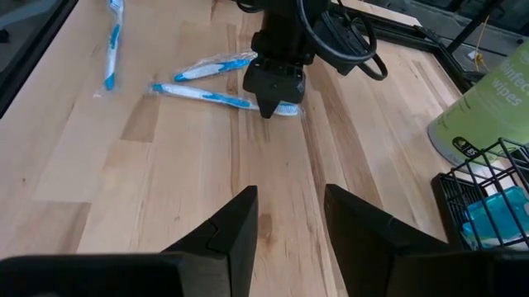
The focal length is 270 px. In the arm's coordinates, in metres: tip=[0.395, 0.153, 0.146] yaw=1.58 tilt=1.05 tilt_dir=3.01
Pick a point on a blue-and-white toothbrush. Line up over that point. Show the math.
Blue-and-white toothbrush: pixel (212, 68)
Spot straight below the gripper: (239, 282)
Gap right in the picture: about -0.060 m
Gap up in the picture: about 0.263 m
Picture right, in the arm's axes = (cos(yaw), sin(yaw)) = (cos(1.58), sin(1.58)) = (-0.009, 1.000)
Picture up, in the arm's axes = (-sin(yaw), cos(yaw)) = (-1.000, -0.009)
Move = gap right * picture right + gap up * picture up = -0.060 * (-0.009, 1.000) + 0.263 * (-1.000, -0.009) = (-0.262, -0.062) m
New position = tip + move = (0.395, 0.153) + (-0.262, -0.062) = (0.133, 0.091) m
Distance to move = sqrt((-0.262)^2 + (-0.062)^2) = 0.269 m
Lined up before the move (within 0.02 m)? 0.269 >= 0.02, so no
